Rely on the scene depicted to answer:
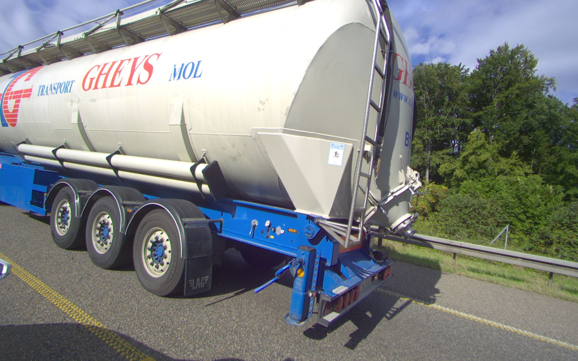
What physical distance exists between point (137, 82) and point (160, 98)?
572 millimetres

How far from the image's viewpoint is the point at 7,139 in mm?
7350

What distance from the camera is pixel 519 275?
8451 millimetres

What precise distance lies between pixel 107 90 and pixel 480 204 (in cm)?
1548

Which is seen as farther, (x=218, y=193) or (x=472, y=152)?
(x=472, y=152)

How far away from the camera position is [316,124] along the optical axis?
2.74 meters

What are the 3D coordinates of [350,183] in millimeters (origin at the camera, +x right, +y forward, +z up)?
(581, 2850, 49)

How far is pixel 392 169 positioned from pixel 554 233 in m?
14.1

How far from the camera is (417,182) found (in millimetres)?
3084

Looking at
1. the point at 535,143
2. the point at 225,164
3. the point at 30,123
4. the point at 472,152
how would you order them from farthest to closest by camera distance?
1. the point at 535,143
2. the point at 472,152
3. the point at 30,123
4. the point at 225,164

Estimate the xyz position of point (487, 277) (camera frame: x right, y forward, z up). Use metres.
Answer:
(4.97, 7.48, -2.16)

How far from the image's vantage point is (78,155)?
5.03 meters

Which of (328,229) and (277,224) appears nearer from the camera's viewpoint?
(328,229)

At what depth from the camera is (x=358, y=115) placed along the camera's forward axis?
8.98 feet

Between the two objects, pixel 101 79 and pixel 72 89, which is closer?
pixel 101 79

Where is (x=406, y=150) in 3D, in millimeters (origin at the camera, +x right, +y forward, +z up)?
(1176, 3000, 366)

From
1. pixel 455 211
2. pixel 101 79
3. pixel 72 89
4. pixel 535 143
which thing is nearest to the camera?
pixel 101 79

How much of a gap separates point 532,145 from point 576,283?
56.5m

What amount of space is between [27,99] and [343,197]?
274 inches

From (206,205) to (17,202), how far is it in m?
4.86

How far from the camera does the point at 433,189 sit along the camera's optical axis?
10.5 ft

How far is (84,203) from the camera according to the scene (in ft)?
15.2

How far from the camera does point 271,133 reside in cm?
292
